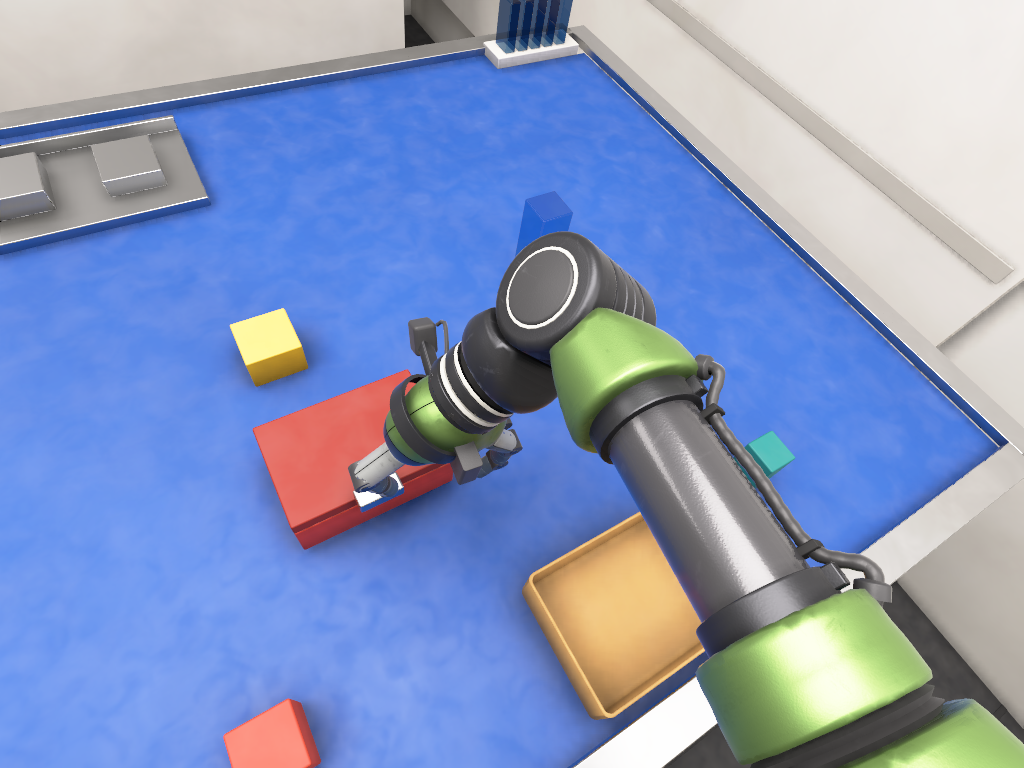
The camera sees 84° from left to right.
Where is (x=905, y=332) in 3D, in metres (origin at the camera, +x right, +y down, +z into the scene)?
(0.550, -0.072, 0.792)

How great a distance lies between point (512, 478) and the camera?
2.016ft

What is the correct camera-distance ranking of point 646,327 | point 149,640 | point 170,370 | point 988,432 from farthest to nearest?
1. point 988,432
2. point 170,370
3. point 149,640
4. point 646,327

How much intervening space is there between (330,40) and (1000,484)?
2285 millimetres

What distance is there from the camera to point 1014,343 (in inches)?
43.41

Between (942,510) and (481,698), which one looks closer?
(481,698)

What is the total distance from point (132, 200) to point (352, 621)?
2.018 feet

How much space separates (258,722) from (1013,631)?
1652mm

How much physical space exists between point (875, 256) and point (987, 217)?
217mm

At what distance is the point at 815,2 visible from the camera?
115.0cm

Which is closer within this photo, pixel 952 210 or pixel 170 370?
pixel 170 370

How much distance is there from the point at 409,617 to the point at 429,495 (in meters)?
0.120

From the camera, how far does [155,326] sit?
659mm

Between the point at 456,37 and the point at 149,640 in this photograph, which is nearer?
the point at 149,640

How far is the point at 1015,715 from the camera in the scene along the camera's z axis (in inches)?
54.68

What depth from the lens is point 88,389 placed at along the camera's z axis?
0.606 meters

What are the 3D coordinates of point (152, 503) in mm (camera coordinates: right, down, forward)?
(-350, 116, 552)

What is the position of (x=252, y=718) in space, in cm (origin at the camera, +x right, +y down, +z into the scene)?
(-19.7, 25.3, 42.9)

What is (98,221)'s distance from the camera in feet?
2.337

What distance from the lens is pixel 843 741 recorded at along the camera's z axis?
0.180 m

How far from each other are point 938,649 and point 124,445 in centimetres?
184.8

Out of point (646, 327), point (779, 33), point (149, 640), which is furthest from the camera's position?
point (779, 33)

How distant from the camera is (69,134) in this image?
2.494 feet
